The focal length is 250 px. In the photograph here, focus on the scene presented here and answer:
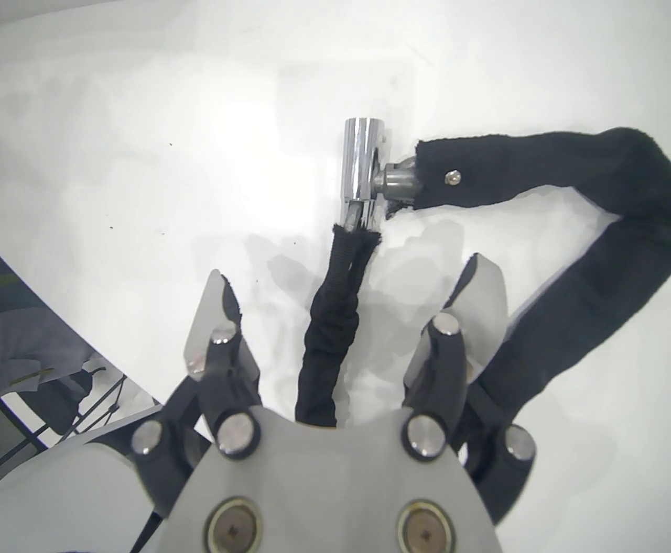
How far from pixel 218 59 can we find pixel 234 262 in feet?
0.36

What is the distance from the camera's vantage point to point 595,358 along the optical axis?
127 millimetres

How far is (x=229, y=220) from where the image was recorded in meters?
0.15

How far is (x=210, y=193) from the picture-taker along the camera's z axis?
14.8cm

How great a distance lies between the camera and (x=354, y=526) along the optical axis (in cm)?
4.4

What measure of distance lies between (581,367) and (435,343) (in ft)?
0.41

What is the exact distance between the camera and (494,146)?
96 mm

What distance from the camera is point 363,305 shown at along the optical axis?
0.481 feet

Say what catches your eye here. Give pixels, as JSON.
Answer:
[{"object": "chain", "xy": [624, 175]}]

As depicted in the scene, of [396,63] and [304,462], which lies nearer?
[304,462]

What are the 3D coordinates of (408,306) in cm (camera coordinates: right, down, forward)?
(4.2, 2.2, 14.1)

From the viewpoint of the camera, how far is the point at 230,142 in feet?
0.45

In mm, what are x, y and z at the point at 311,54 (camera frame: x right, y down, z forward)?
(-11, -103, 117)

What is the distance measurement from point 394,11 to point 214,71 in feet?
0.31

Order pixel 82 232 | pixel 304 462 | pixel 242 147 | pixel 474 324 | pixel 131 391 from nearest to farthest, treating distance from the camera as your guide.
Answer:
pixel 304 462, pixel 474 324, pixel 242 147, pixel 82 232, pixel 131 391

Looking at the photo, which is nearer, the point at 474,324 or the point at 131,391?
the point at 474,324

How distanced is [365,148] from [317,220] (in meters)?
0.05

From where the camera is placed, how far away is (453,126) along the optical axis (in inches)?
4.47
